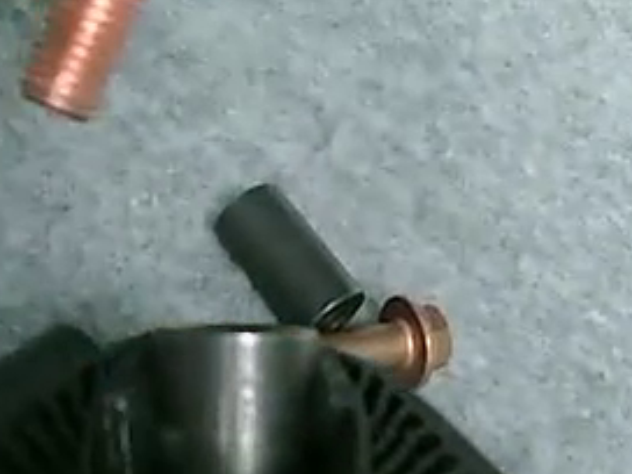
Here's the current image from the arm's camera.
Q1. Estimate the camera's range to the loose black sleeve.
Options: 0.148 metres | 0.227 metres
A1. 0.227 metres

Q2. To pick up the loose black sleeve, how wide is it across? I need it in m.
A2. 0.018 metres.

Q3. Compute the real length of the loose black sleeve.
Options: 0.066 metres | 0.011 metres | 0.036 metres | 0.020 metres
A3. 0.036 metres

